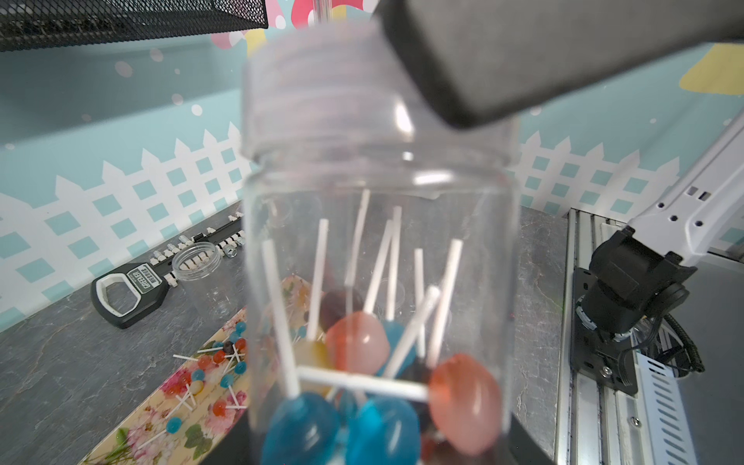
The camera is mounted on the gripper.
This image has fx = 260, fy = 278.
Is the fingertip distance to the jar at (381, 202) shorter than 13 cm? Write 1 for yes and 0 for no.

1

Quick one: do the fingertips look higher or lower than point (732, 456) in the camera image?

higher

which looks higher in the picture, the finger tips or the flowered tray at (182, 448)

the finger tips

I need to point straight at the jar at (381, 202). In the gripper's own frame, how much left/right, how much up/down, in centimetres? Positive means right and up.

0.2, 5.0

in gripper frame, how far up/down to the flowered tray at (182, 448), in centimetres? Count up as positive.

-25.1

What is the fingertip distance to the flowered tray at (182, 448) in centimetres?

34.3

